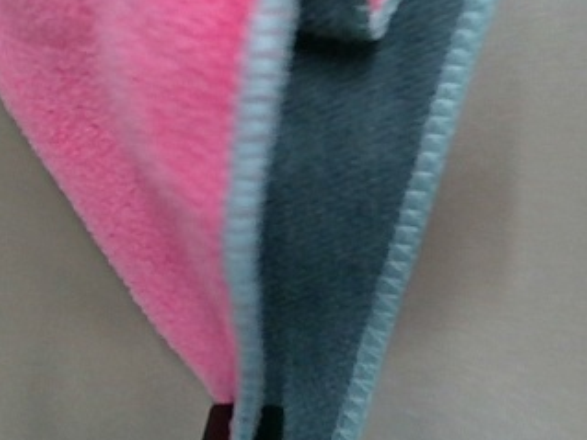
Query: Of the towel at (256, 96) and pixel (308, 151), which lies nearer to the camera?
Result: The towel at (256, 96).
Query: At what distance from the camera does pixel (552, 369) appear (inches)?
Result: 6.4 inches.
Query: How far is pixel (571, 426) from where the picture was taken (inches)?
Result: 6.5 inches.
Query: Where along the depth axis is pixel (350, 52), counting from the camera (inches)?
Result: 5.9 inches.
